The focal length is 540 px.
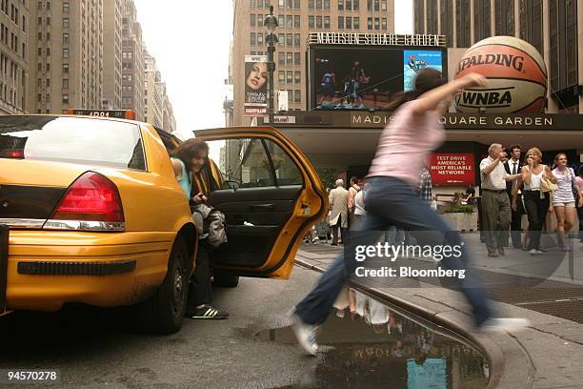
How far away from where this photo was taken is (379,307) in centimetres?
566

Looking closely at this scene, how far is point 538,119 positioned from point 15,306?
25.0 m

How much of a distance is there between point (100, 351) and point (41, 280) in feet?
2.78

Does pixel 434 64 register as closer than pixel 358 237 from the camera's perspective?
No

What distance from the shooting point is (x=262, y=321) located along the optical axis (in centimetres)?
493

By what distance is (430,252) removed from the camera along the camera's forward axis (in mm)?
3883

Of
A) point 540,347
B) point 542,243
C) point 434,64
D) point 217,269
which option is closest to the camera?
point 540,347

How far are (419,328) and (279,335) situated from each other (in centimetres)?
120

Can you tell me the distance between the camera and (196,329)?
453cm

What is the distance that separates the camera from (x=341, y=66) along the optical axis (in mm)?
36688

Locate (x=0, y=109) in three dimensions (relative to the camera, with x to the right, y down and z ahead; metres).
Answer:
(-35.48, -10.39, 66.12)

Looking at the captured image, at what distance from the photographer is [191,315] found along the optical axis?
16.3ft

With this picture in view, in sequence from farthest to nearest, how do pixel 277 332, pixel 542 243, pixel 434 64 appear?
1. pixel 434 64
2. pixel 542 243
3. pixel 277 332

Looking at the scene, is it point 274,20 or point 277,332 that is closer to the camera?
point 277,332

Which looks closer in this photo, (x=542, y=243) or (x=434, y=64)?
(x=542, y=243)

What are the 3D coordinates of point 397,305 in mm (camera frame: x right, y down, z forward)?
(1093, 1142, 5582)

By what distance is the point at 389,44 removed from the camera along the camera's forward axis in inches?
1512

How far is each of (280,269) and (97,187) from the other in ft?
7.25

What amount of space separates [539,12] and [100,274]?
44085mm

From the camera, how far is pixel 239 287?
285 inches

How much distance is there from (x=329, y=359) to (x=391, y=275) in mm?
3298

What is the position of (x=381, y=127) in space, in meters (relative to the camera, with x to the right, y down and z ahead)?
(4.11, -3.06, 24.75)

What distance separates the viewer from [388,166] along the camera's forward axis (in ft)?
11.0
